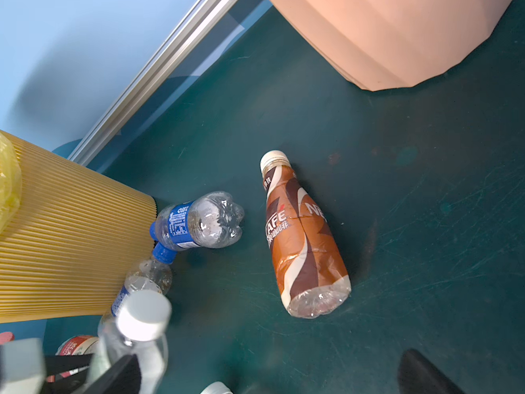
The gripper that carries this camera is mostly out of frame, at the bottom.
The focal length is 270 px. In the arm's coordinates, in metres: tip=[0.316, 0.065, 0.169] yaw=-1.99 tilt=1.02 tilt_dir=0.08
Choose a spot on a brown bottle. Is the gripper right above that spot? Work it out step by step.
Brown bottle: at (311, 274)
Spot straight below the gripper: (381, 344)
Error right in the picture: about -0.024 m
Error up in the picture: about 0.046 m
Picture right, in the arm's axes = (cos(yaw), sin(yaw)) = (cos(-1.99), sin(-1.99)) = (-0.407, -0.913)
Picture up, in the arm's axes = (-sin(yaw), cos(yaw)) = (0.913, -0.407)
Move = error right * picture right + error up * picture up = -0.024 * (-0.407, -0.913) + 0.046 * (0.913, -0.407) = (0.052, 0.003) m
Target = tip + move = (0.316, 0.065) + (0.052, 0.003) = (0.368, 0.068) m
Distance to move = sqrt(0.052^2 + 0.003^2) = 0.052 m
Lined up (within 0.02 m)? 0.052 >= 0.02, so no
